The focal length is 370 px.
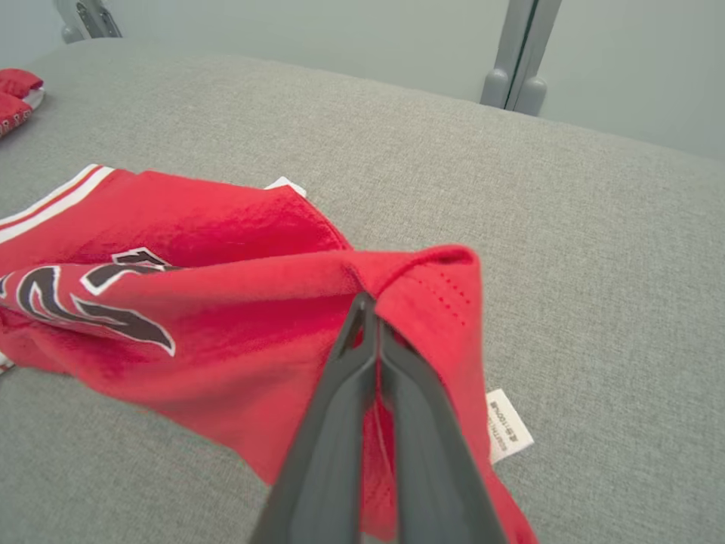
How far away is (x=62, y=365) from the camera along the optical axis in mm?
198

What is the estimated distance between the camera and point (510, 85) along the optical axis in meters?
0.66

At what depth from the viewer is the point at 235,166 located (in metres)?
0.31

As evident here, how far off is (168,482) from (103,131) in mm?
328

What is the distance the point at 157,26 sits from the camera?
87.8 cm

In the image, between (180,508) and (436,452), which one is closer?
(436,452)

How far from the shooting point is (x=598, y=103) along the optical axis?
61.9 centimetres

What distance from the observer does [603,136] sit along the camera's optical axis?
1.186 feet

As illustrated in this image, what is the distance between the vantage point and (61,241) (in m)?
0.22

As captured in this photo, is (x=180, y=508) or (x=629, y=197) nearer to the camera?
(x=180, y=508)

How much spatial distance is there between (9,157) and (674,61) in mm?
846

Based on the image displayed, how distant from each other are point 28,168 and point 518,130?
0.45 m

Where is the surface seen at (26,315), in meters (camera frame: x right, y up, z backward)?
(-0.195, -0.025, -0.210)

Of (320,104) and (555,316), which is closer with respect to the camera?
(555,316)

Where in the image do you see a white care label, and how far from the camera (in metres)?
(508, 425), 0.195 metres

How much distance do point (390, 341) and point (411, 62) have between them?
0.75 metres

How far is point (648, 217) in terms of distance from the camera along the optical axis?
0.28 metres

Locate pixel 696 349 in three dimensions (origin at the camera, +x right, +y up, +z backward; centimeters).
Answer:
(20.1, -4.7, -21.6)
